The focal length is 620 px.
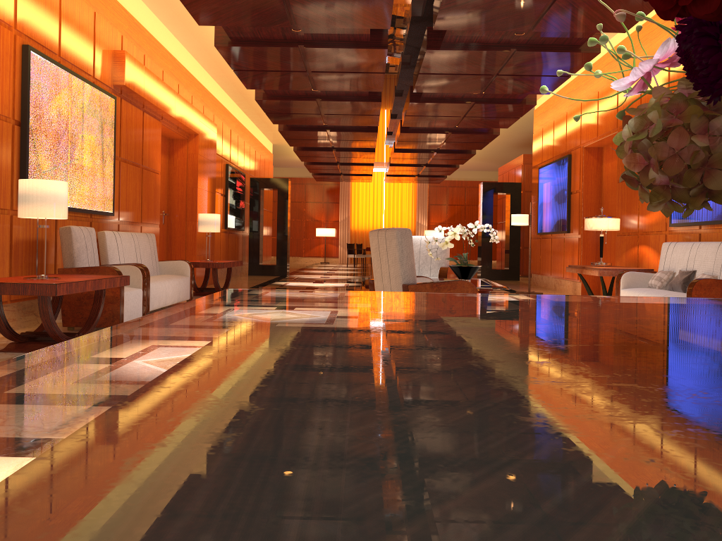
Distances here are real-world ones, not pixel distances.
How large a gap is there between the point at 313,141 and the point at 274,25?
786 centimetres

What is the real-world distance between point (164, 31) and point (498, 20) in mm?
5483

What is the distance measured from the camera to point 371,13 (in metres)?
6.57

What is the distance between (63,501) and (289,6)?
6.84 m

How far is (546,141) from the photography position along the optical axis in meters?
13.1

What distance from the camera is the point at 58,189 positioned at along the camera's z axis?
462 centimetres

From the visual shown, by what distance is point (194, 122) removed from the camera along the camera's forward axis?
10736 mm

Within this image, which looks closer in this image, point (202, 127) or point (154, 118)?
point (154, 118)

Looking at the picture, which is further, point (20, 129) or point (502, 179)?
point (502, 179)

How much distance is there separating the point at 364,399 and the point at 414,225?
27.1m

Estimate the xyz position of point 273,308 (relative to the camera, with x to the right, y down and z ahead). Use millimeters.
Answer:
(-123, 89, 879)

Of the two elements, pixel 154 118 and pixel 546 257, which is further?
pixel 546 257

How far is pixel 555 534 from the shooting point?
0.20m

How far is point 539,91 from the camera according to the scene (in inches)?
384

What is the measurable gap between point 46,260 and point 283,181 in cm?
998

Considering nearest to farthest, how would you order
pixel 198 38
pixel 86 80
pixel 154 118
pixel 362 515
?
pixel 362 515 < pixel 86 80 < pixel 154 118 < pixel 198 38

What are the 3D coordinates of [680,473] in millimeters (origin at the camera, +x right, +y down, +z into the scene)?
(133, 95, 259)

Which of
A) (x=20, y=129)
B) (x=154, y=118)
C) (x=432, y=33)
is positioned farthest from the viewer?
(x=154, y=118)

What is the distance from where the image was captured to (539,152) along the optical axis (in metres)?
13.7

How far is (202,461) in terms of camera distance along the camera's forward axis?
26 cm

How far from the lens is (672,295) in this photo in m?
6.33

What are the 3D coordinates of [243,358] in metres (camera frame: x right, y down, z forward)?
(-0.09, 0.09, 0.50)

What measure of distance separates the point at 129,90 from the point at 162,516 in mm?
8464
